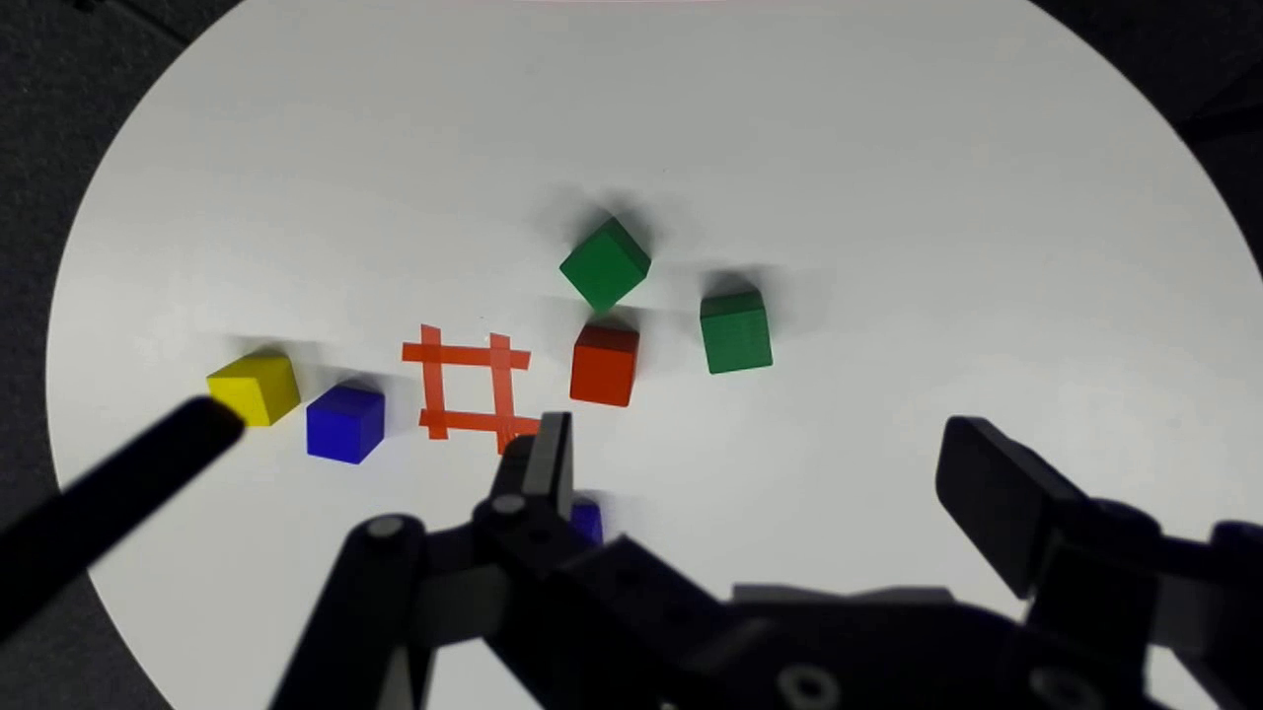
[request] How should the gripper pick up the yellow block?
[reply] Close the jaws gently on two opposite flat sides and lift straight up.
[request] distance from camera to the red cube @ (603, 364), in millimetres? Tell me briefly.
[reply] It's roughly 540 mm from the lens.
[request] What's the red cube @ (603, 364)'s width, in millimetres? Tell me briefly.
[reply] I'd estimate 50 mm.
[request] I'd like the distance from the camera to the yellow cube @ (253, 387). (in millimetres) Tell me briefly.
[reply] It's roughly 593 mm from the lens.
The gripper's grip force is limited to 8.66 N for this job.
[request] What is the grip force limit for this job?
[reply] 8.66 N
[request] How far apart, point to point, are the blue cube @ (345, 423) and the yellow cube @ (253, 387), in millimetres? Tell me briefly.
[reply] ~87 mm
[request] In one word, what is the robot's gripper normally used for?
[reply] Grasping
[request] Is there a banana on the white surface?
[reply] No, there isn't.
